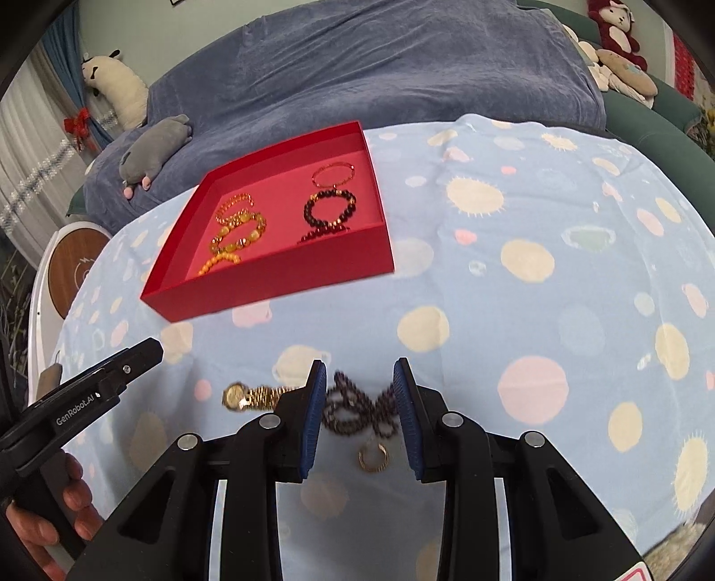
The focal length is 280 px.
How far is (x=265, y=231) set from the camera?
290 mm

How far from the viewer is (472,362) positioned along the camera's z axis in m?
0.16

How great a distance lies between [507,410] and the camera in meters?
0.14

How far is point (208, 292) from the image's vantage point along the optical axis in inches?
8.34

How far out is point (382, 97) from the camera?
68.0 centimetres

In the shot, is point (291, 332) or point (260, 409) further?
point (291, 332)

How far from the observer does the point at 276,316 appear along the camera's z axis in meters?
0.22

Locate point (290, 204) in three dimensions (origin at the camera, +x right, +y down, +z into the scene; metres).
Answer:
(-0.082, -0.114, 0.309)

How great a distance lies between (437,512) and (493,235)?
0.21m

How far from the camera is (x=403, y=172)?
0.972ft

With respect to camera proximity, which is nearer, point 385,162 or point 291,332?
point 291,332

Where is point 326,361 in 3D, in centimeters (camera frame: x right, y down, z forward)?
(-2.2, 4.1, 18.3)

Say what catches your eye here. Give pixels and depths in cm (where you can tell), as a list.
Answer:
- tangled purple bead strand (357,405)
- gold watch (250,397): 17.8 cm
- small gold ring (372,458)

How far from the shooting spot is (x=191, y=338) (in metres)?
0.23

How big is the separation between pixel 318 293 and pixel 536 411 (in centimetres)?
17.8

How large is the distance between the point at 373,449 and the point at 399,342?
0.07 metres

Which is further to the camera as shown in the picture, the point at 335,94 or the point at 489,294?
the point at 335,94

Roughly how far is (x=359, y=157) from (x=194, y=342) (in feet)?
0.99
